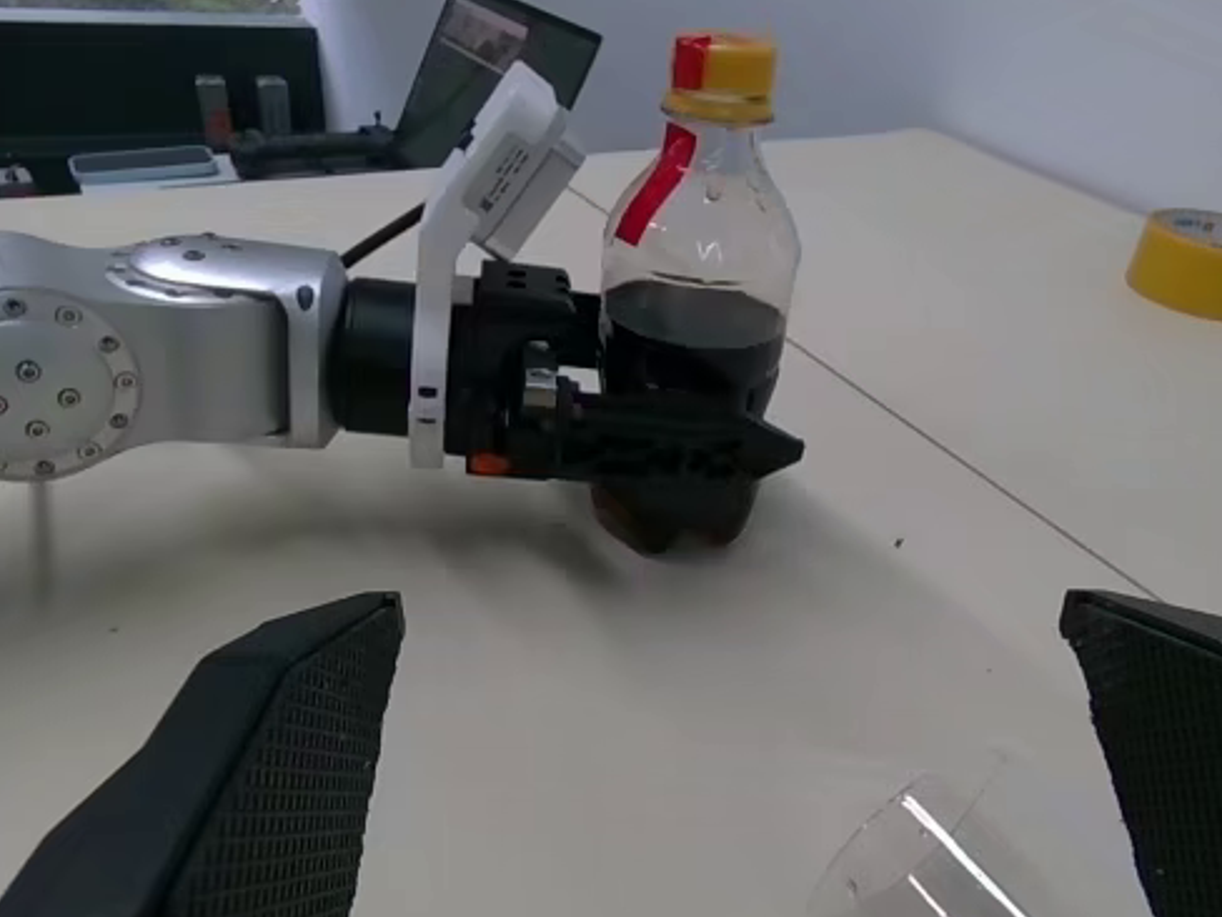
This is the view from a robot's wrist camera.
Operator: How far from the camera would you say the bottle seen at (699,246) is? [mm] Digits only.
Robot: 288
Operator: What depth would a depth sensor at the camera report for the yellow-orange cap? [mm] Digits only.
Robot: 277
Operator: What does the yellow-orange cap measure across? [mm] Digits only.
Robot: 29
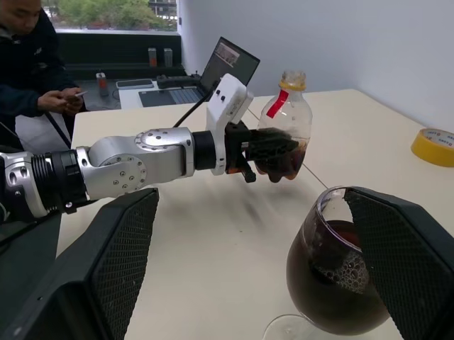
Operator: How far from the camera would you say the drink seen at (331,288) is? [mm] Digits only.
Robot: 169
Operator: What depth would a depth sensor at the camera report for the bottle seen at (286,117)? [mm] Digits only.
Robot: 343
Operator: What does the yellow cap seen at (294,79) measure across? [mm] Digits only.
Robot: 30
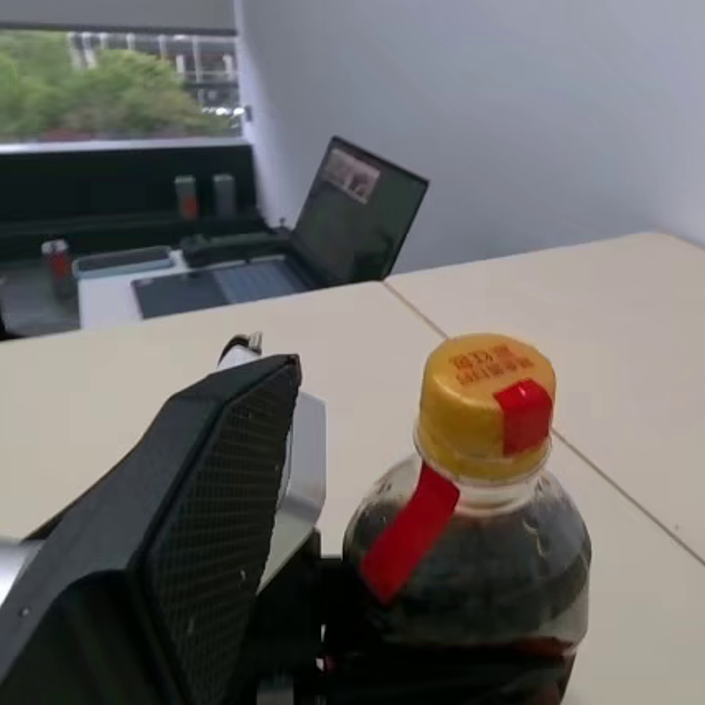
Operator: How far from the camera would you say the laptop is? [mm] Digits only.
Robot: 871
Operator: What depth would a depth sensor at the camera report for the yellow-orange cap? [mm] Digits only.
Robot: 140
